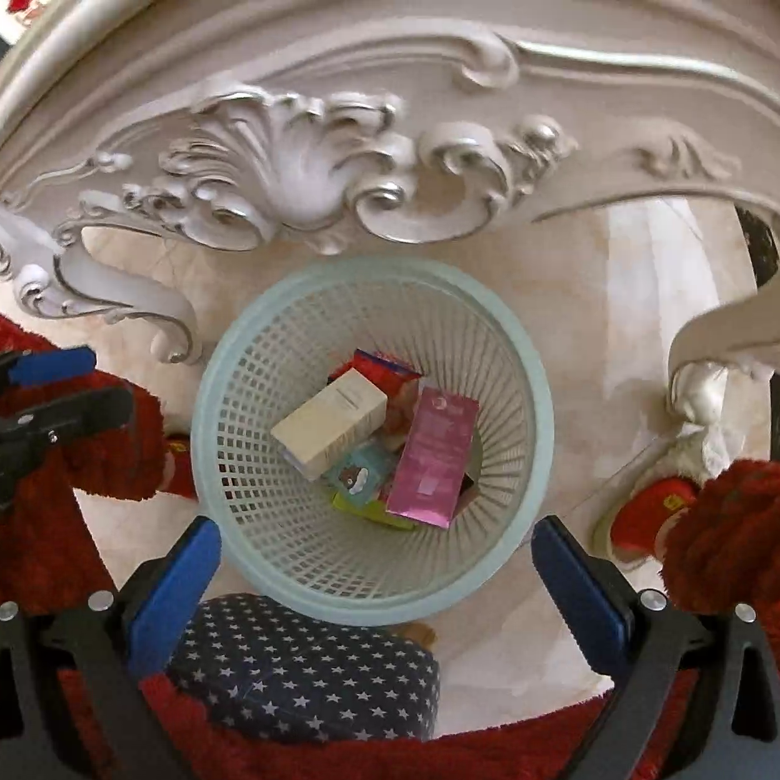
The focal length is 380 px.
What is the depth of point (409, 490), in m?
0.323
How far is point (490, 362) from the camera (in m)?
0.272
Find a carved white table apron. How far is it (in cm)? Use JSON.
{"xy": [245, 125], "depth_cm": 11.9}
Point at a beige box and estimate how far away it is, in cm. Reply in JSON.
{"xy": [345, 410], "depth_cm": 33.5}
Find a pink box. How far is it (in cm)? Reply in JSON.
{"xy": [439, 444], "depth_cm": 32.7}
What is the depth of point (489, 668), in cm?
38.1
